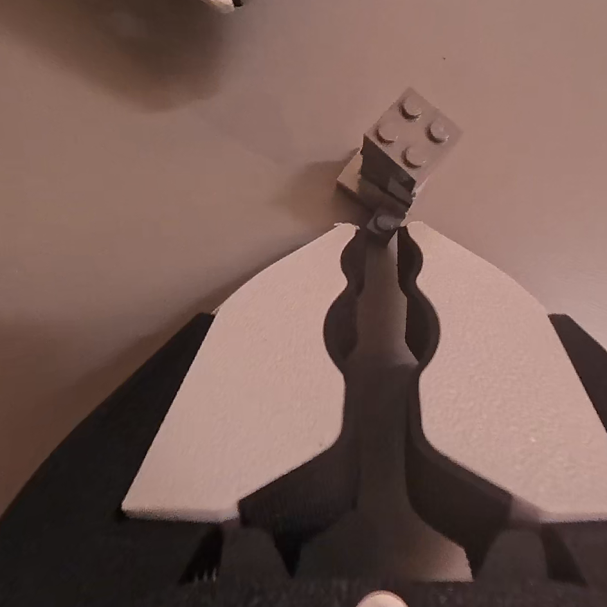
The picture puts the surface at (438, 365) at a depth of 3.2 inches.
The scene depth at the surface at (293, 33) is 6.5 inches.
Taking depth into account, the surface at (263, 79) and the surface at (227, 242) are 2.1 inches apart.
Looking through the camera, the surface at (227, 242) is about 6.2 inches away.
The range from the camera to the surface at (531, 315) is 3.5 inches.
The distance from the camera to the surface at (263, 79) is 6.4 inches.
